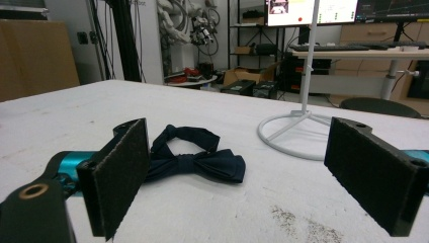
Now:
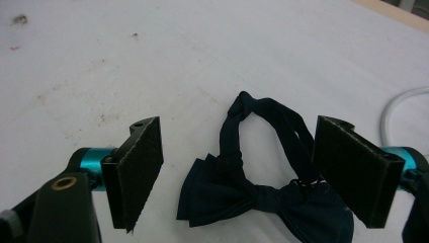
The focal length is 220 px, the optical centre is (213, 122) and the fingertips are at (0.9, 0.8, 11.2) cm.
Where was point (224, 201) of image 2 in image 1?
[156, 166]
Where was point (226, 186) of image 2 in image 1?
[157, 160]
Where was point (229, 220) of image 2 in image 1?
[162, 183]
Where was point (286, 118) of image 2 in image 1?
[197, 132]
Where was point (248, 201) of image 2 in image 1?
[172, 161]
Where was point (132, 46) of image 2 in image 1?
[89, 126]
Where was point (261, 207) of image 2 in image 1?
[182, 162]
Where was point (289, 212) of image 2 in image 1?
[202, 162]
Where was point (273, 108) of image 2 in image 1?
[189, 130]
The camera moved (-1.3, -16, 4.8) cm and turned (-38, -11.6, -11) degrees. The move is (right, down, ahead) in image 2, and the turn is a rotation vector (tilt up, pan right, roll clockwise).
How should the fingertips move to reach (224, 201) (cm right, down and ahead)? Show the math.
Same point in image 1: (156, 166)
Lens distortion: small
Without the rotation = (156, 166) rotated by (38, 11.6, 11) degrees = (207, 4)
Shift in y = 4 - 201 = -197 px
Pixels from centre = 4 - 122 = -118 px
Depth = (focal length * move down - pixels from centre * move ahead) / shift = (220 * (-16) - (-118) * 4.8) / (-197) = (-3520 - (-566.4)) / (-197) = -2953.6 / (-197) = 15.0 cm
Right of the camera = (x - centre x) * depth / focal length = (224 - 213) * 15.0 / 220 = 0.8 cm
Down from the camera = (y - centre y) * depth / focal length = (201 - 122) * 15.0 / 220 = 5.4 cm
Offset = (right, down, depth) - fingertips = (0.8, 5.4, 15.0) - (0.9, 0.8, 11.2) = (-0.1, 4.6, 3.8) cm
If I closed now, would that point be between the fingertips? no
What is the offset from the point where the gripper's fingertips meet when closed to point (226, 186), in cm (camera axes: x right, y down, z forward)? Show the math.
Same point in image 1: (157, 160)
Lens distortion: small
Without the rotation = (157, 160) rotated by (38, 11.6, 11) degrees = (209, -3)
Shift in y = -3 - 186 = -189 px
Pixels from centre = -3 - 122 = -125 px
Depth = (focal length * move down - pixels from centre * move ahead) / shift = (220 * (-16) - (-125) * 4.8) / (-189) = (-3520 - (-600)) / (-189) = -2920 / (-189) = 15.4 cm
Right of the camera = (x - centre x) * depth / focal length = (226 - 213) * 15.4 / 220 = 0.9 cm
Down from the camera = (y - centre y) * depth / focal length = (186 - 122) * 15.4 / 220 = 4.5 cm
Offset = (right, down, depth) - fingertips = (0.9, 4.5, 15.4) - (0.9, 0.8, 11.2) = (0.0, 3.7, 4.2) cm
If I closed now, would that point be between the fingertips? no
